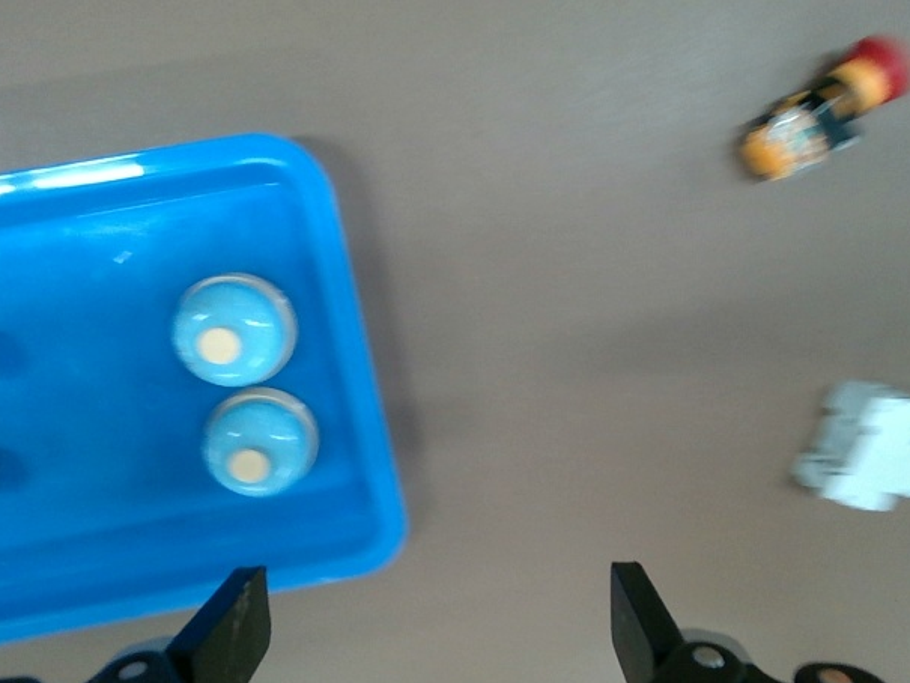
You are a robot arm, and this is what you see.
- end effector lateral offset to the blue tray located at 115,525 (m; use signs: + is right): -0.222
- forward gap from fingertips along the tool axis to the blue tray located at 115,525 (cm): 20.5
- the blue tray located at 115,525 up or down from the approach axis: down
